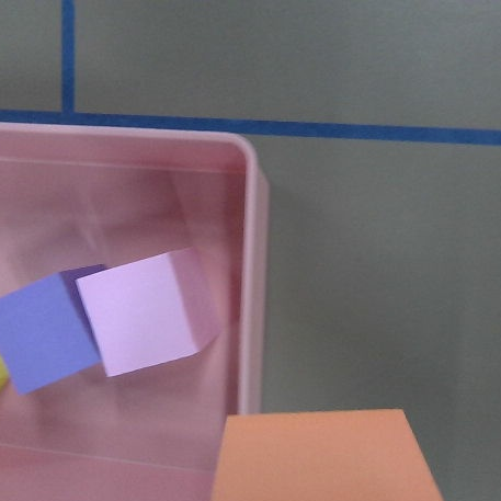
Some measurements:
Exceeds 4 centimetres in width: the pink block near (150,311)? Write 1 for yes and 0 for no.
1
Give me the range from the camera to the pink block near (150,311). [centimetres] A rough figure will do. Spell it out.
thirty-one centimetres
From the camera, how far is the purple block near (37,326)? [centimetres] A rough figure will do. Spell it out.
thirty-two centimetres
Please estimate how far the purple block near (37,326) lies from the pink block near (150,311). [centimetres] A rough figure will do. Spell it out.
seven centimetres
